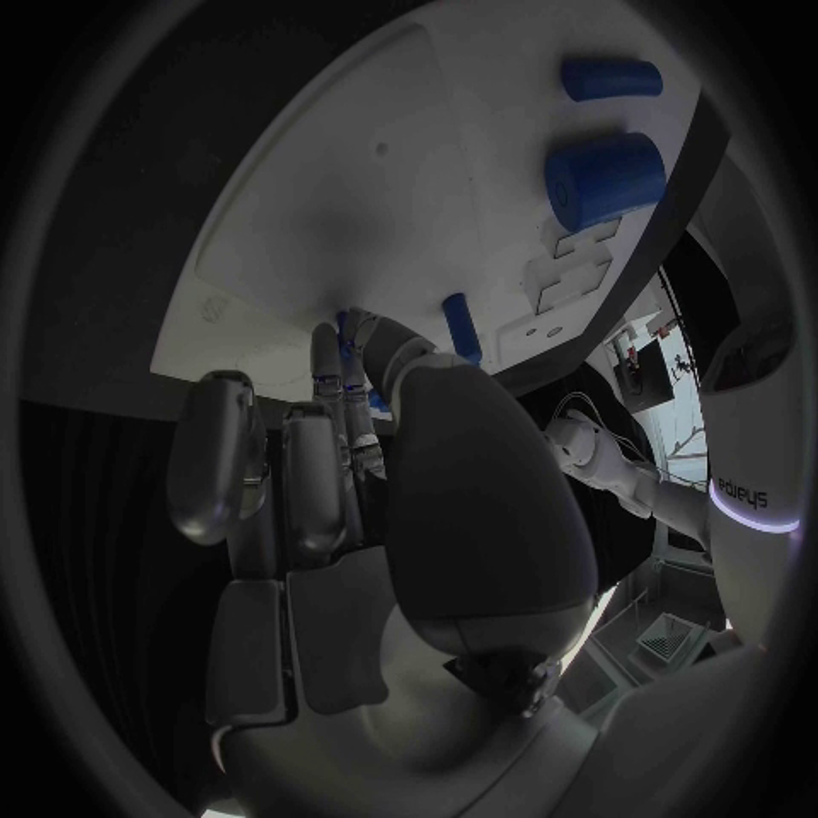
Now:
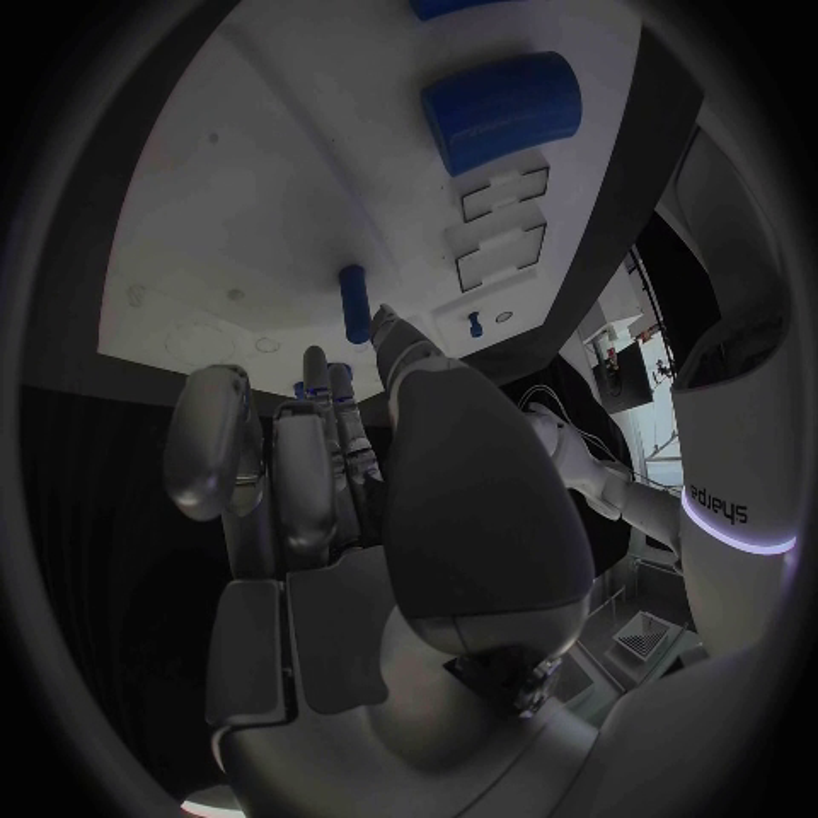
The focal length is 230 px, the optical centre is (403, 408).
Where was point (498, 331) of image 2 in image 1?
[546, 343]
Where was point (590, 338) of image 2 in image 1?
[610, 338]
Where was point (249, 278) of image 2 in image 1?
[363, 299]
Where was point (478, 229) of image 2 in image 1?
[561, 264]
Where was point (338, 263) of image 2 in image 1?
[447, 290]
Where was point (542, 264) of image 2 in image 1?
[599, 290]
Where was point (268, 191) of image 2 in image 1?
[414, 216]
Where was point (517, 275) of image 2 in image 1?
[576, 298]
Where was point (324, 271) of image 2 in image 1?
[433, 297]
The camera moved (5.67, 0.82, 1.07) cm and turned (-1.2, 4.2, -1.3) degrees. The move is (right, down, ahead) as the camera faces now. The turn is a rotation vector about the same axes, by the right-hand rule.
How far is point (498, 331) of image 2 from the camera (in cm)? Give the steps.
Same point in image 1: (546, 343)
Lens distortion: too large to triangulate
Depth ≈ 30.2 cm
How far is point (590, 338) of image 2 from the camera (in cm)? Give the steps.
Same point in image 1: (610, 338)
Lens distortion: too large to triangulate
Depth ≈ 125.0 cm
